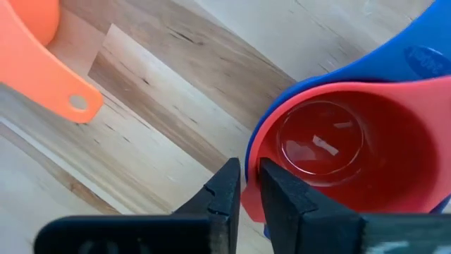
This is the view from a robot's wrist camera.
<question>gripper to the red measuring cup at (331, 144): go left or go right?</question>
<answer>right</answer>
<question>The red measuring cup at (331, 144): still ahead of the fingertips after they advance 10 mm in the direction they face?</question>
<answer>Yep</answer>
